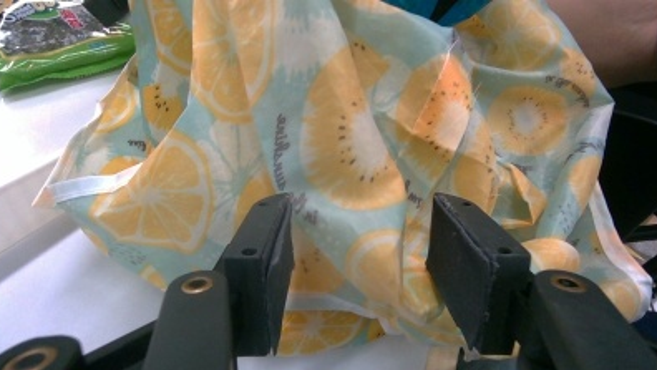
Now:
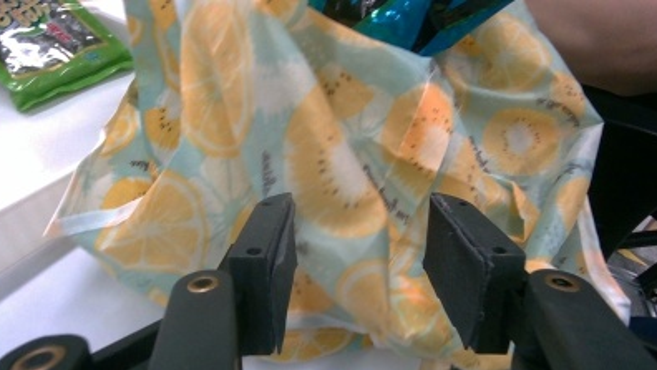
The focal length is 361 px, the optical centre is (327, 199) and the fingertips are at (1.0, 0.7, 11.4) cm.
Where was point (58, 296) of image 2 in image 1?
[49, 286]
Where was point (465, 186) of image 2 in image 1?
[483, 168]
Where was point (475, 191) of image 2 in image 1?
[492, 173]
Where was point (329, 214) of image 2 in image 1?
[343, 186]
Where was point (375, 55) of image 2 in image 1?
[393, 22]
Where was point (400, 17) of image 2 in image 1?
out of view
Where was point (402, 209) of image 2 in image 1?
[414, 192]
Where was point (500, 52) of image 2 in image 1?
[507, 30]
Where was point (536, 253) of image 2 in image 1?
[550, 231]
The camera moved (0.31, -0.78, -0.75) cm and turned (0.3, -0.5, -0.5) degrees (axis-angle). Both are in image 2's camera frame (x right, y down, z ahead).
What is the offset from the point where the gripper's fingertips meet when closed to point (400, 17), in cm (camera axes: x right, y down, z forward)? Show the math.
In image 1: out of view, so can't triangulate
Estimated depth ≈ 15.0 cm
Right of the camera = (x − centre x) × depth ÷ focal length = (400 − 327) × 15.0 ÷ 361 = 3.0 cm
Down from the camera = (y − centre y) × depth ÷ focal length = (17 − 199) × 15.0 ÷ 361 = -7.6 cm
Offset = (right, down, depth) − fingertips = (3.0, -7.6, 15.0) − (1.0, 0.7, 11.4) = (2.0, -8.3, 3.6) cm
Between the fingers? no
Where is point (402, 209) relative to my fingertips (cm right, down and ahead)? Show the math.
In image 1: (414, 192)
Lens distortion: small
Without the rotation = (414, 192) rotated by (-0.3, 0.5, 0.5) degrees = (417, 195)
Disparity in x = 417 − 402 = 15 px
Pixels from centre = 417 − 327 = 90 px
Depth = (focal length × move right − pixels from centre × move ahead) ÷ disparity = (361 × 0.31 − 90 × (-0.75)) ÷ 15 = (111.91 − (-67.5)) ÷ 15 = 179.41 ÷ 15 = 12.0 cm
Right of the camera = (x − centre x) × depth ÷ focal length = (402 − 327) × 12.0 ÷ 361 = 2.5 cm
Down from the camera = (y − centre y) × depth ÷ focal length = (209 − 199) × 12.0 ÷ 361 = 0.3 cm
Offset = (right, down, depth) − fingertips = (2.5, 0.3, 12.0) − (1.0, 0.7, 11.4) = (1.5, -0.4, 0.6) cm
Between the fingers? maybe
